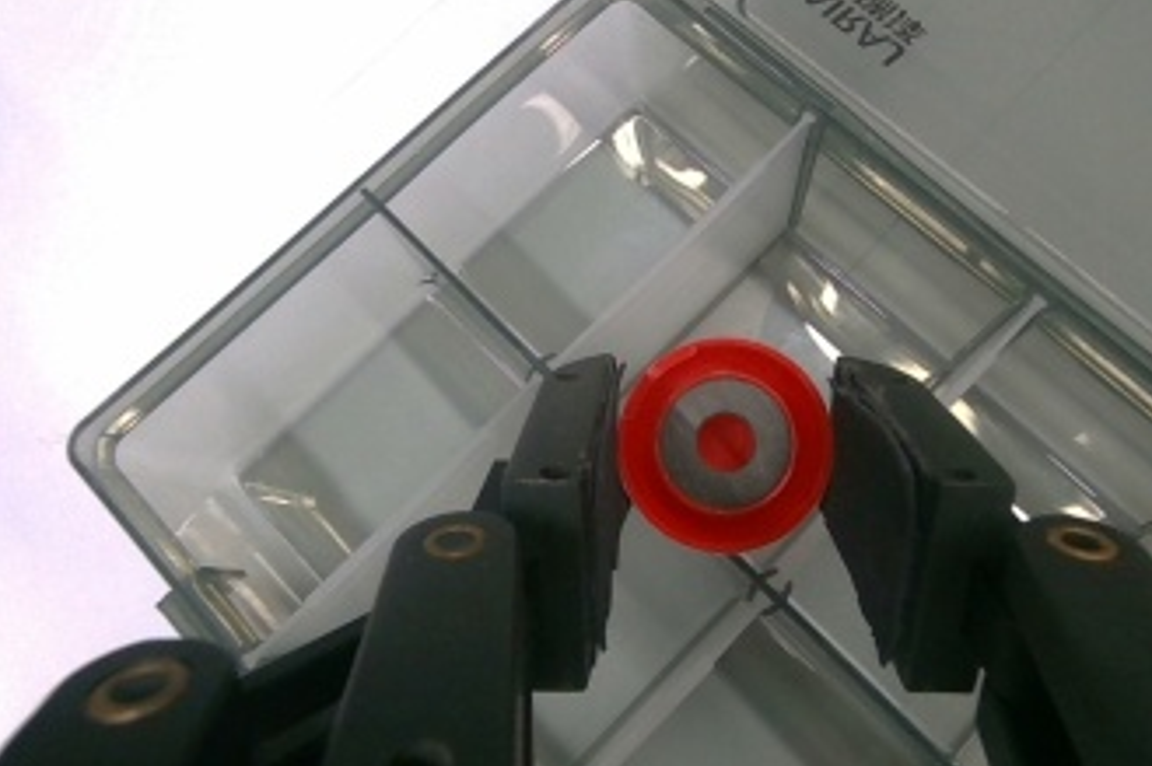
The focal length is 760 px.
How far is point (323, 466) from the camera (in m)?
0.162
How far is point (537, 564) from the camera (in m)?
0.075
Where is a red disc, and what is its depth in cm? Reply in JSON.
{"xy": [719, 529], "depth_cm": 9.0}
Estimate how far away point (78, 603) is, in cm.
15.9
